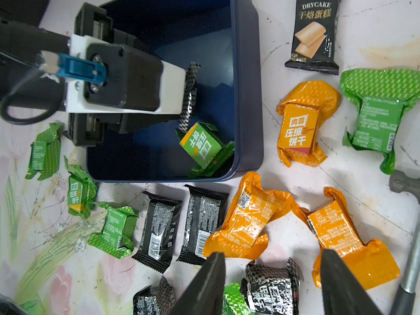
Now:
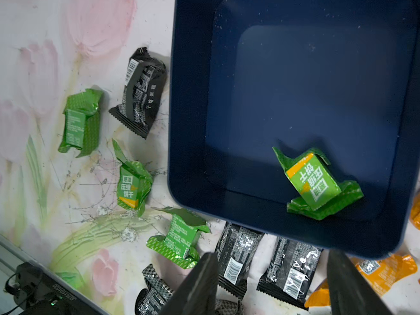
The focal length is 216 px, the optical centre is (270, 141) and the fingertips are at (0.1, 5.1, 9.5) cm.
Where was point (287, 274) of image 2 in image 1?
[197, 237]
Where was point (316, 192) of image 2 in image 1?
[203, 152]
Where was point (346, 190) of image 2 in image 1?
[227, 146]
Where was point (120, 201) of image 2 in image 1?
[70, 209]
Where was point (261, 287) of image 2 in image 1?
[181, 258]
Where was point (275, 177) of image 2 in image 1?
[183, 155]
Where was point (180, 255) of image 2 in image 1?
[115, 246]
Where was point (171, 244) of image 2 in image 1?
[108, 236]
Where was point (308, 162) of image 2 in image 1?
[195, 130]
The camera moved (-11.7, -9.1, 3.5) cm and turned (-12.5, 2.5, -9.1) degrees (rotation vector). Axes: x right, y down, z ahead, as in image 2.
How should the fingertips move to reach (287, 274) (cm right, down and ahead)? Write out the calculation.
Same point in image 1: (197, 237)
Lens distortion: small
Without the rotation = (197, 237) rotated by (12.5, -2.5, 9.1) degrees = (181, 174)
Parallax in x = 181 − 287 = -106 px
Pixels from centre = 181 − 270 = -89 px
Depth = (focal length × move right − pixels from centre × move ahead) ÷ parallax = (216 × (-11.7) − (-89) × 3.5) ÷ (-106) = (-2527.2 − (-311.5)) ÷ (-106) = -2215.7 ÷ (-106) = 20.9 cm
Right of the camera ≈ 1.7 cm
Down from the camera ≈ 12.1 cm
From the fingertips = (right, down, depth) − fingertips = (1.7, 12.1, 20.9) − (0.1, 5.1, 9.5) = (1.6, 7.0, 11.4) cm
Between the fingers? no
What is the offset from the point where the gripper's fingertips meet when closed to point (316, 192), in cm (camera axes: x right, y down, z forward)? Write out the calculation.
Same point in image 1: (203, 152)
Lens distortion: small
Without the rotation = (203, 152) rotated by (12.5, -2.5, 9.1) degrees = (194, 93)
Parallax in x = 194 − 316 = -122 px
Pixels from centre = 194 − 270 = -76 px
Depth = (focal length × move right − pixels from centre × move ahead) ÷ parallax = (216 × (-11.7) − (-76) × 3.5) ÷ (-122) = (-2527.2 − (-266)) ÷ (-122) = -2261.2 ÷ (-122) = 18.5 cm
Right of the camera ≈ 4.0 cm
Down from the camera ≈ 4.1 cm
From the fingertips = (right, down, depth) − fingertips = (4.0, 4.1, 18.5) − (0.1, 5.1, 9.5) = (3.9, -1.0, 9.0) cm
Between the fingers? no
